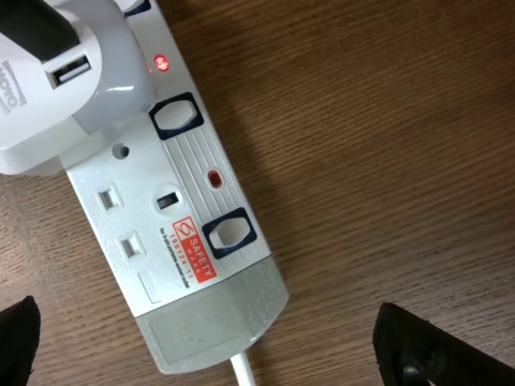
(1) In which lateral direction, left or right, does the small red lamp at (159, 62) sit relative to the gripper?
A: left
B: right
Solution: A
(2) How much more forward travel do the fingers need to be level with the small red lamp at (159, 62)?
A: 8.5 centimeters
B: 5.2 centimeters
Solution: A
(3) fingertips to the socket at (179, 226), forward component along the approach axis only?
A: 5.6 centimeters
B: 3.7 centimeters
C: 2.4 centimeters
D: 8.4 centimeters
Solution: A
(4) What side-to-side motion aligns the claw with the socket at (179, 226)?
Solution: 1.2 centimeters to the left
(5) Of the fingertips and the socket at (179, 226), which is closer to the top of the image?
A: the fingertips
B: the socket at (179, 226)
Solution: B
